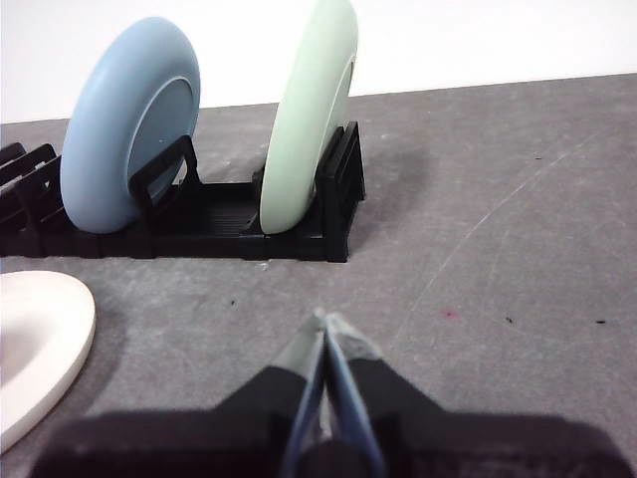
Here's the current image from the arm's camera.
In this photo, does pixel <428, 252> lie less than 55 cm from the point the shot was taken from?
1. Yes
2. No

1. Yes

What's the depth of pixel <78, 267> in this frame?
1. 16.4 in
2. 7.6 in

1. 16.4 in

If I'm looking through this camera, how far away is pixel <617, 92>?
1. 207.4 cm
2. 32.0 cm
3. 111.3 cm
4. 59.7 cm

4. 59.7 cm

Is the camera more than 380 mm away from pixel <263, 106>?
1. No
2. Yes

2. Yes

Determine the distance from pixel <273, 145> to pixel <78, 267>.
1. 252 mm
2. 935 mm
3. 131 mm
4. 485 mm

1. 252 mm

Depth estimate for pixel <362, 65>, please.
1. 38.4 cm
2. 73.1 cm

2. 73.1 cm

